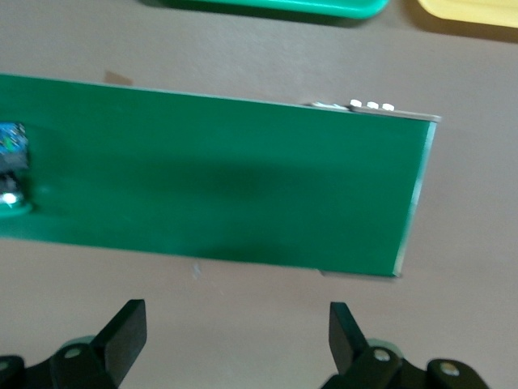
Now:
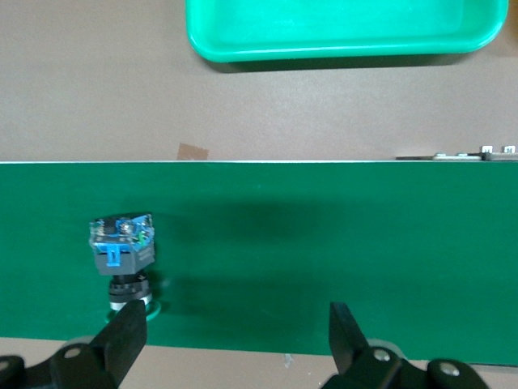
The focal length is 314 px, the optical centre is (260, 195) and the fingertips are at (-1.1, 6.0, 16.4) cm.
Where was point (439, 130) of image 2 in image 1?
[336, 85]
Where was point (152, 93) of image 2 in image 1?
[79, 17]
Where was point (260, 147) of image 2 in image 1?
[180, 83]
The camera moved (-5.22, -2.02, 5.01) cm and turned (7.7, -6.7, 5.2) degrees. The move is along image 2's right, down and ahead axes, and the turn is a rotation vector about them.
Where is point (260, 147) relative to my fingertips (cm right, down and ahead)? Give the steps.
In image 1: (180, 83)
Lens distortion: small
Without the rotation = (180, 83) rotated by (-7.7, 6.7, -5.2) degrees = (213, 136)
Disparity in x = 213 − 260 = -47 px
Pixels from centre = 213 − 260 = -47 px
Depth = (focal length × move right − pixels from centre × move ahead) ÷ disparity = (314 × (-5.22) − (-47) × 5.01) ÷ (-47) = (-1639.08 − (-235.47)) ÷ (-47) = -1403.61 ÷ (-47) = 29.9 cm
Right of the camera = (x − centre x) × depth ÷ focal length = (260 − 260) × 29.9 ÷ 314 = 0.0 cm
Down from the camera = (y − centre y) × depth ÷ focal length = (147 − 195) × 29.9 ÷ 314 = -4.6 cm
Offset = (right, down, depth) − fingertips = (0.0, -4.6, 29.9) − (-1.1, 6.0, 16.4) = (1.1, -10.6, 13.5) cm
Would closing now pinch that exact spot? no
